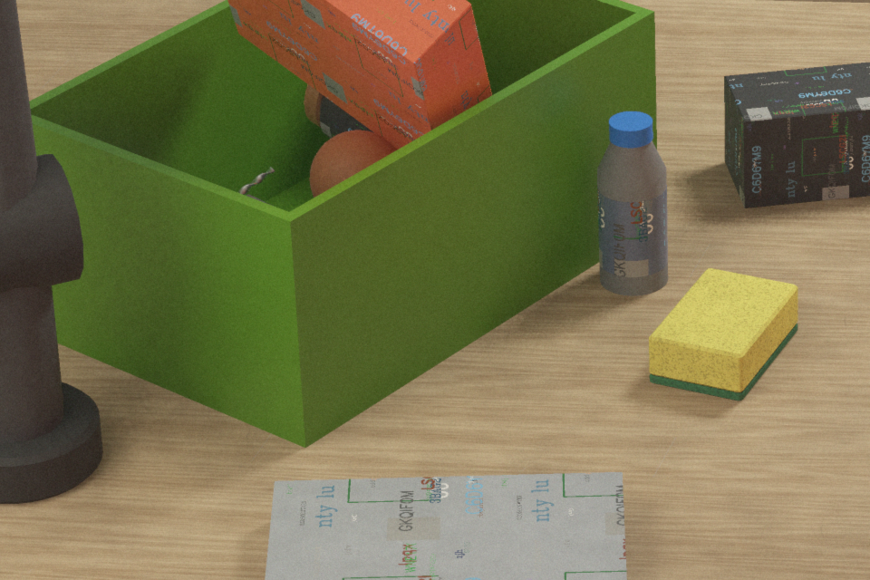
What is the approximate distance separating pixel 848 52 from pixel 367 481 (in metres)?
0.740

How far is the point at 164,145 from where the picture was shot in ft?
9.379

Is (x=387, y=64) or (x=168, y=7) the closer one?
(x=387, y=64)

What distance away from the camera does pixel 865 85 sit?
115.56 inches

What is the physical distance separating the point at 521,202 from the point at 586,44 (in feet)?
0.390

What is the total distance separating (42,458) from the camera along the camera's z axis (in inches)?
102.72

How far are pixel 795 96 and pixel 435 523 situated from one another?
55.0 centimetres

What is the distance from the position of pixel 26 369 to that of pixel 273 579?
236 millimetres

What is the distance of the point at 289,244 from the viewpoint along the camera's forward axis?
2595 mm

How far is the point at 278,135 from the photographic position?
9.692ft

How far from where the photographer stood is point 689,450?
2646 millimetres

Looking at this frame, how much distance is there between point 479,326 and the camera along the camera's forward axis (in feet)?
9.124

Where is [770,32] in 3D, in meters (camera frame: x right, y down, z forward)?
(0.264, -0.203, 3.182)

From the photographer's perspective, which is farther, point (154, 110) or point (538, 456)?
point (154, 110)

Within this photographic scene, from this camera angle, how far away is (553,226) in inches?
110.77

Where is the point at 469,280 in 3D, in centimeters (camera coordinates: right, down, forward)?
(2.4, -0.6, 275.6)

